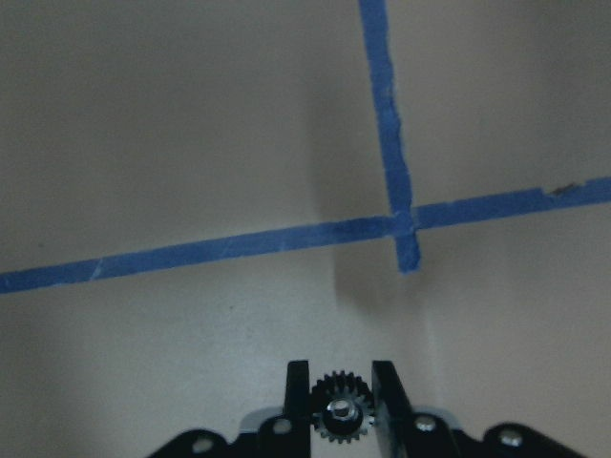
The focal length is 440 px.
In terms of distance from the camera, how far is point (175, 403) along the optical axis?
212 mm

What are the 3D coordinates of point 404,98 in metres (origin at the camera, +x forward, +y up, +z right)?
(0.174, 0.051, 0.038)

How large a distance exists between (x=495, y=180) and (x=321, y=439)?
0.456 feet

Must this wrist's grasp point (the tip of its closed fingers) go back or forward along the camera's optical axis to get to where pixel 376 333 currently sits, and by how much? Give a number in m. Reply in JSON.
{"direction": "forward", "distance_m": 0.034}

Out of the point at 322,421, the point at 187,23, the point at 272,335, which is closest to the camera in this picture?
the point at 322,421

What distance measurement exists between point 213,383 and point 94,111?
0.434 feet

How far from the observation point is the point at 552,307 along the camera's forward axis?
18.4cm

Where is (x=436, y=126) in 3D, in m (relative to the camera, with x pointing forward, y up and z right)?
(0.175, 0.040, 0.051)

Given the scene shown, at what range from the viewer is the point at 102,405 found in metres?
0.217

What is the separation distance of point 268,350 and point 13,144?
0.479 ft

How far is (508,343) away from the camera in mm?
188

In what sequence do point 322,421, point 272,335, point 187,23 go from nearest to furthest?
point 322,421, point 187,23, point 272,335

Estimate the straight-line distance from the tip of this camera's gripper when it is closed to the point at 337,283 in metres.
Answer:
0.046

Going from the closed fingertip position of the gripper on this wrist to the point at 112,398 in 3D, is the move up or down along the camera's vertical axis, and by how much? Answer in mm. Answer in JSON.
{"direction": "down", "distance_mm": 25}

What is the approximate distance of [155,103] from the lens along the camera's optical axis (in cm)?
18.5

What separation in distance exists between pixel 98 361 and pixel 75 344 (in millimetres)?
13

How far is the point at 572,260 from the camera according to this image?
0.179 m

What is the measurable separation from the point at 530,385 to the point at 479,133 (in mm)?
111

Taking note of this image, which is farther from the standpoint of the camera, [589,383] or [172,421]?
[172,421]

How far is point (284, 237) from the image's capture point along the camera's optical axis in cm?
19.0

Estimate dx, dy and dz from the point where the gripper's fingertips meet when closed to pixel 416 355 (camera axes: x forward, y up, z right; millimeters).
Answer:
(34, 2, 36)

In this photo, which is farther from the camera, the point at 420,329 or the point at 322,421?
the point at 420,329

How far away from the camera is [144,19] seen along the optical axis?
0.588ft

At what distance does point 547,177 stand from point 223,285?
0.141m

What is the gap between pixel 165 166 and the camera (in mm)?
190

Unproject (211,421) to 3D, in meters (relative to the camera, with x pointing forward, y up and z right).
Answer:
(0.212, -0.092, -0.046)

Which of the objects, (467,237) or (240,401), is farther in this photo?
(240,401)
